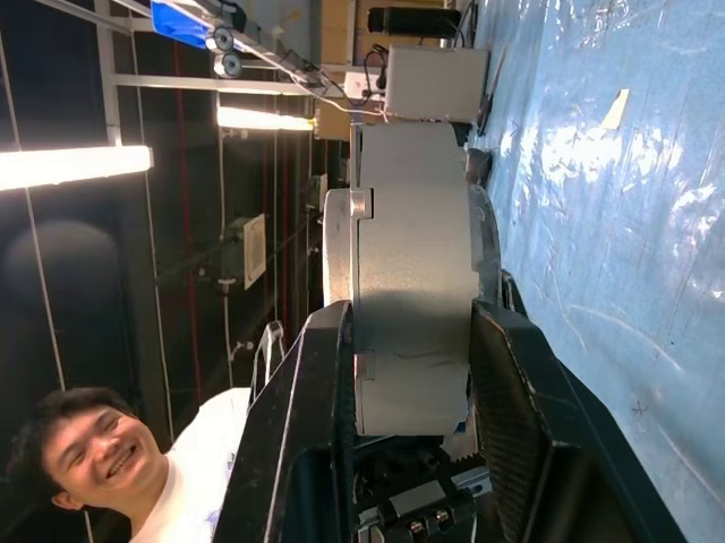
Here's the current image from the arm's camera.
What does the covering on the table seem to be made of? It seems to be made of a glossy, wrinkled plastic film.
The surface at column 400, row 157 — depth? Give it in millimeters. 106
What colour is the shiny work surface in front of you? Light blue
For this image, determine the depth of the spot near column 412, row 282. Give it in millimeters. 94
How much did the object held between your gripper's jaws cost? I can't tell its price from the photo.
